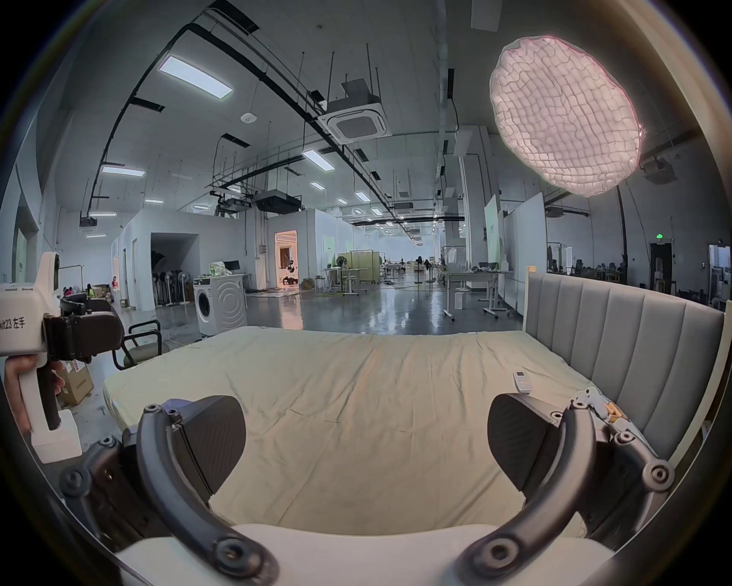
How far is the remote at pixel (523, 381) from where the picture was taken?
Around 58.9 centimeters.

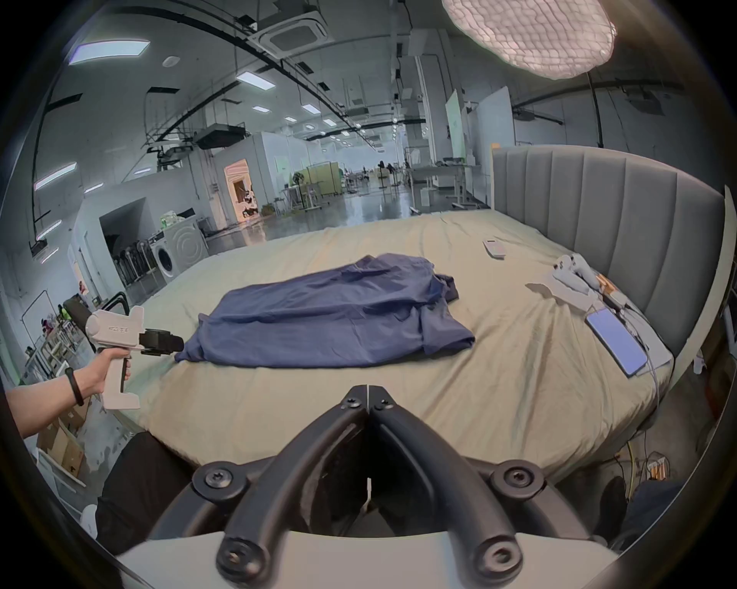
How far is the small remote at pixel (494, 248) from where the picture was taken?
Around 59.8 centimeters.

